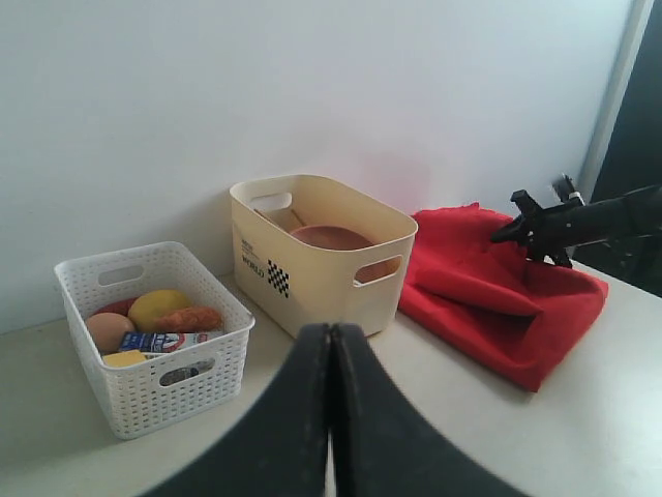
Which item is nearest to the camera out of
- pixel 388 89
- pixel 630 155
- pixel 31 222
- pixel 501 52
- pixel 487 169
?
pixel 31 222

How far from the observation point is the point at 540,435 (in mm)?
514

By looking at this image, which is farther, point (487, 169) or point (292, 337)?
point (487, 169)

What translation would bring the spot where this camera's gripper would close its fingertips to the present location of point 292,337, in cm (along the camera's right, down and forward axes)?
(-4.7, 10.4, 50.2)

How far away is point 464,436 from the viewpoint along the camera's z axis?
19.81 inches

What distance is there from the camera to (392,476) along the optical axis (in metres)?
0.063

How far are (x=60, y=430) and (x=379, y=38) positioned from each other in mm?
624

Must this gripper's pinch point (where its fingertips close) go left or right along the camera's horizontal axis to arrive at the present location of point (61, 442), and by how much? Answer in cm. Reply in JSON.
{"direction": "left", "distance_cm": 23.8}

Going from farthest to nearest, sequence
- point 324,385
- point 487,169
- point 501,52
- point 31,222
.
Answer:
point 487,169
point 501,52
point 31,222
point 324,385

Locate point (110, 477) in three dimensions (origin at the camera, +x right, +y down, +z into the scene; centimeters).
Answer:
(-18.1, 20.9, 42.6)

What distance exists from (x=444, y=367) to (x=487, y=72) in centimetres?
57.9

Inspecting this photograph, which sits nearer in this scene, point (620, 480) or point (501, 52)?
point (620, 480)

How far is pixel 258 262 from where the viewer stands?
0.641 metres

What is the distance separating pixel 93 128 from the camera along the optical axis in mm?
554

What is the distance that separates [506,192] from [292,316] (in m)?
0.725

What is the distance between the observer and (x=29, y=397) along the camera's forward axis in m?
0.500

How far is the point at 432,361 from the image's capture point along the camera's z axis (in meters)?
0.606

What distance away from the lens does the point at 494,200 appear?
1.130m

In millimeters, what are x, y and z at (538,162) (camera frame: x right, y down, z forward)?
(484, -147, 1184)

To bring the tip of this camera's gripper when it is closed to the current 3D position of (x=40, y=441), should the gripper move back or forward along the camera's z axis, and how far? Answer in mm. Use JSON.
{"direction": "forward", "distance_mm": 335}

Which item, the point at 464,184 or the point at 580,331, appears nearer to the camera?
the point at 580,331

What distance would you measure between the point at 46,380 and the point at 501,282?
60.9 centimetres

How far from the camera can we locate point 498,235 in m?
0.805

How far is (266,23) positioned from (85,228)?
1.069 ft

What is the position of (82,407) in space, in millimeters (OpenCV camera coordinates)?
(-237, 174, 494)

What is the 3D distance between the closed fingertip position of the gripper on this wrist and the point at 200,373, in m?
0.393

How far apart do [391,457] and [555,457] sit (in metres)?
0.507
